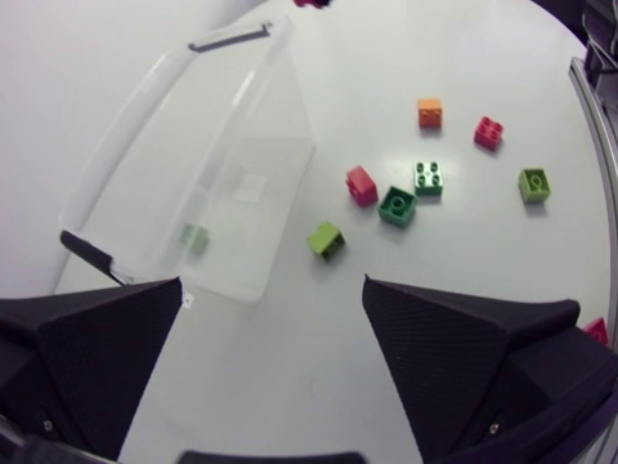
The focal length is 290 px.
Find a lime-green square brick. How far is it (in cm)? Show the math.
Pixel: (325, 240)
Endpoints: (315, 251), (337, 228)
Span in the image = √((337 − 315)² + (251 − 228)²) = 32 px
Physical span ≈ 3.2 cm
Distance from the camera = focal length × physical span ÷ span in the image = 290 × 3.2 ÷ 32 = 29.0 cm
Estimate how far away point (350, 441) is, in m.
0.202
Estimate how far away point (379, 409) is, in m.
0.209
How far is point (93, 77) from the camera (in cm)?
50.6
